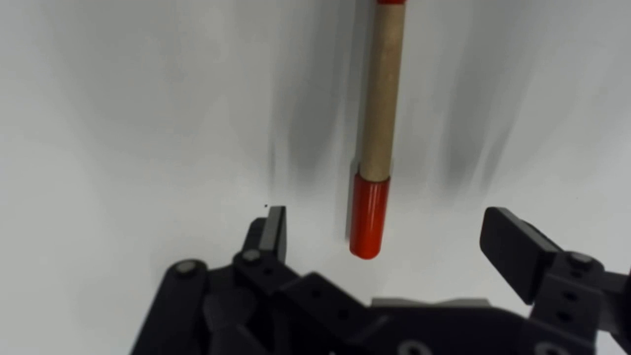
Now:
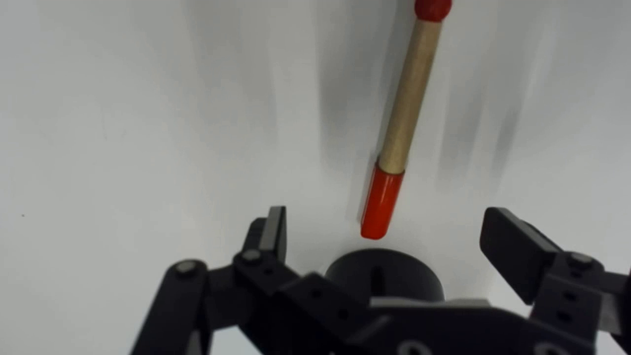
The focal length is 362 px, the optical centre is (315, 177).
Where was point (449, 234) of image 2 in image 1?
[336, 274]
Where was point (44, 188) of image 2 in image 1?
out of view
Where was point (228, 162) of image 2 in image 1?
[90, 195]
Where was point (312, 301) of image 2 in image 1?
on the gripper
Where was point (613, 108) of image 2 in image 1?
[478, 159]
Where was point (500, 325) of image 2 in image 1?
on the gripper
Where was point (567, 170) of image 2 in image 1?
[441, 214]
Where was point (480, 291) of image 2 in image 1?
hidden
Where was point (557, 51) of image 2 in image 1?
[429, 103]
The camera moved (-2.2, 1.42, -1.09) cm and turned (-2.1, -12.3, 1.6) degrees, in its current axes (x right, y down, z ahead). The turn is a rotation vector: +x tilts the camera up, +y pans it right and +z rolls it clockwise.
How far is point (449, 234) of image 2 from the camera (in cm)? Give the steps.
In image 1: (336, 274)
Lens distortion: small
Without the rotation = (336, 274) rotated by (2.1, 12.3, -1.6) degrees = (418, 261)
Shift in x = 418 - 449 = -31 px
Pixels from centre = 418 - 315 = 103 px
Depth = (focal length × move right - pixels from centre × move ahead) / shift = (362 × (-2.2) - 103 × (-1.09)) / (-31) = (-796.4 - (-112.27)) / (-31) = -684.13 / (-31) = 22.1 cm
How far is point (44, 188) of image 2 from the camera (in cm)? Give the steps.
In image 1: out of view, so can't triangulate
Estimated depth ≈ 27.2 cm
